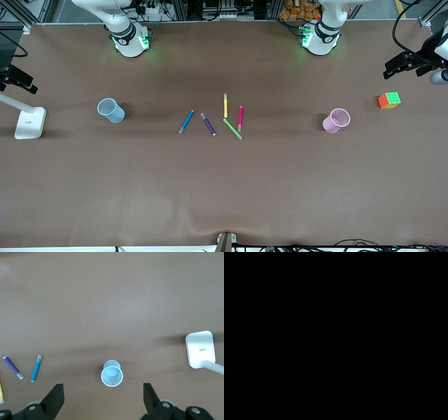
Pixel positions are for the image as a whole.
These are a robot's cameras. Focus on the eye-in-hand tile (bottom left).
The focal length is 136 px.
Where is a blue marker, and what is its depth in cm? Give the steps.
Pixel: (36, 368)
Edge pixels: (32, 381), (40, 355)
Apparent span = sqrt((40 - 32)^2 + (381 - 355)^2) = 27 px
True span ≈ 13.5 cm
Distance from the camera = focal length * true span / apparent span = 136 * 13.5 / 27 = 68.0 cm
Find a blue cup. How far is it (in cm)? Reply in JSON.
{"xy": [112, 375], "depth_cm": 63.8}
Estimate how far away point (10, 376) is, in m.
0.661
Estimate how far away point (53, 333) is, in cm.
63.8
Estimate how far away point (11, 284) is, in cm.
62.0
